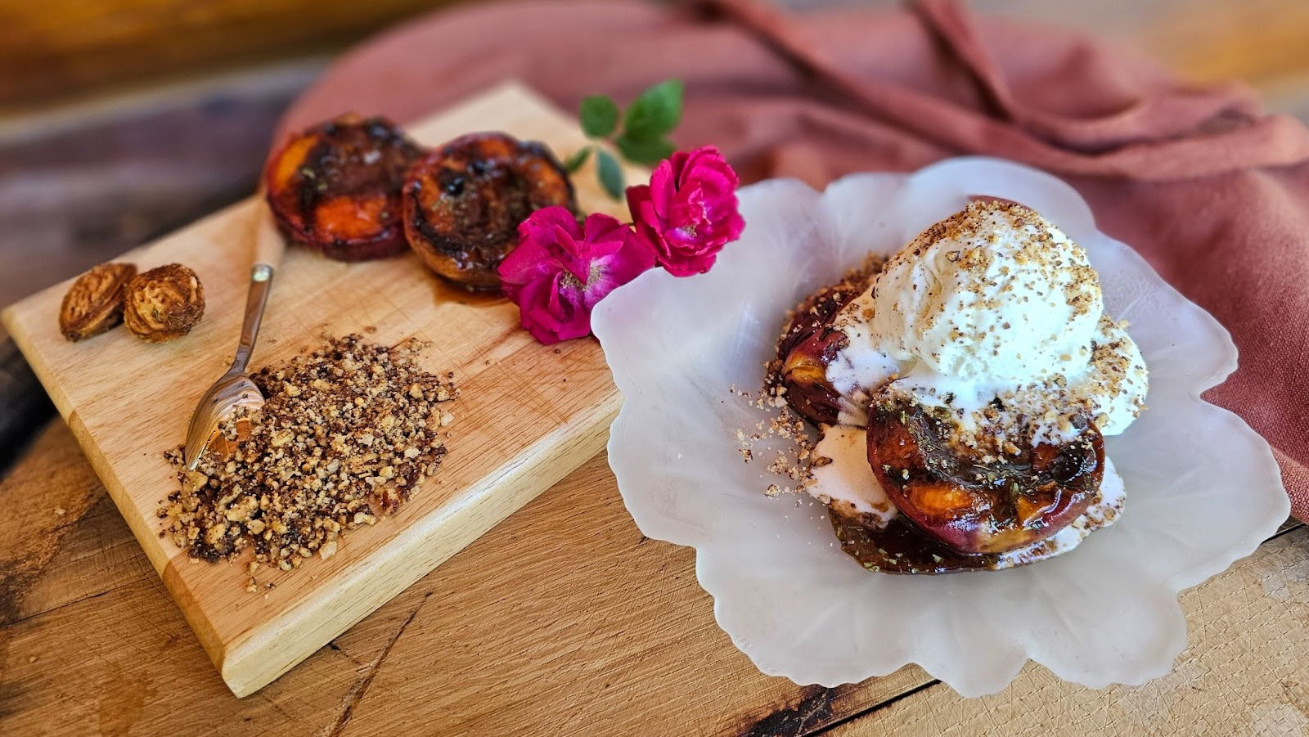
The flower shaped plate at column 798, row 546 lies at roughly 378 millimetres from the camera.
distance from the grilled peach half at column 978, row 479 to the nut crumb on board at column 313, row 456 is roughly 206 millimetres
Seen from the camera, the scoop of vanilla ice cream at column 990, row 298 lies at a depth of 368 millimetres.
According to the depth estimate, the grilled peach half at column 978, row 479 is 364 millimetres from the camera.
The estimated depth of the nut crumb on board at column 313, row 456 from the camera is 392 millimetres.
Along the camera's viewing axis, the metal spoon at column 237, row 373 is 415 millimetres out.
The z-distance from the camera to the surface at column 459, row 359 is 431 millimetres.
